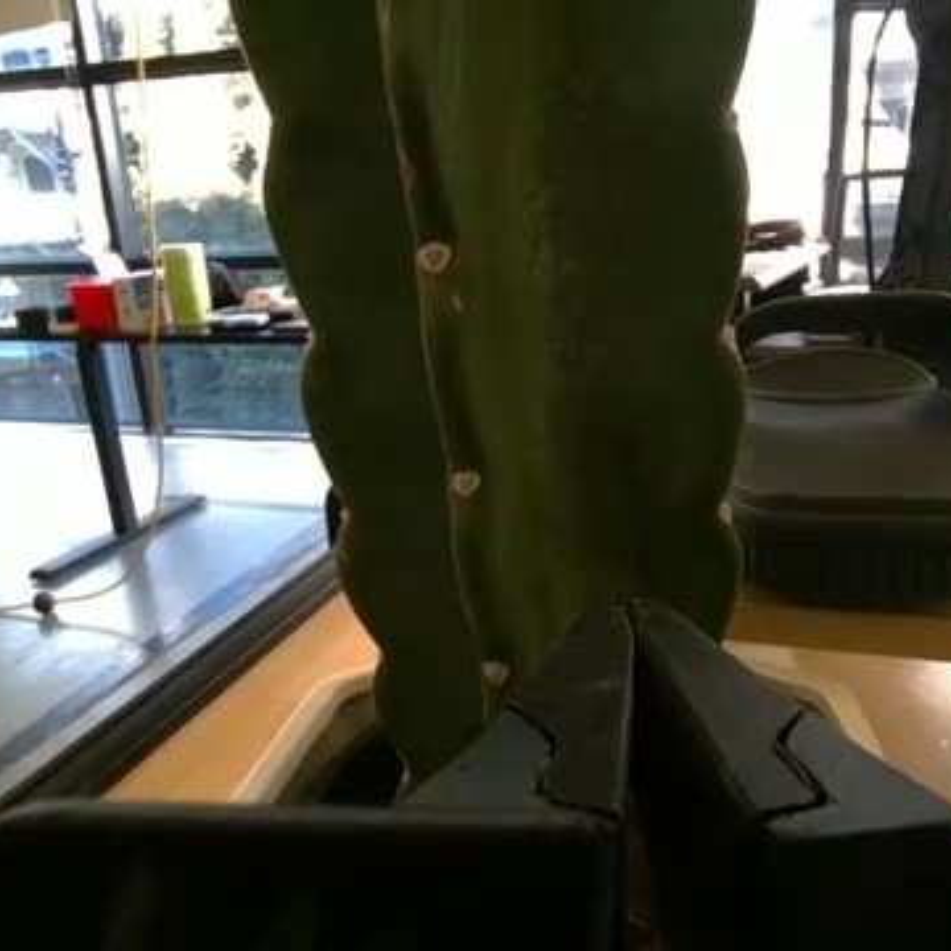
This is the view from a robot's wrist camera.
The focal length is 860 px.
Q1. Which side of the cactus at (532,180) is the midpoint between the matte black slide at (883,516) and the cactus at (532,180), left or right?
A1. Right

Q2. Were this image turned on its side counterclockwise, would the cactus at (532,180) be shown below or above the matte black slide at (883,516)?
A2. Below

